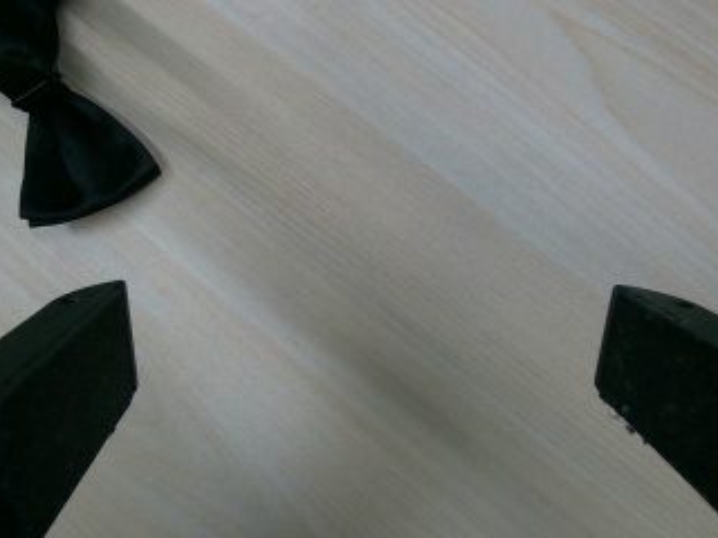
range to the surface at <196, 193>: 170 millimetres
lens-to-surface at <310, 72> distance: 172 millimetres
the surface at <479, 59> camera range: 172 millimetres
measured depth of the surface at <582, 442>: 165 millimetres
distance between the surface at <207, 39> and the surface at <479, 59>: 97 millimetres
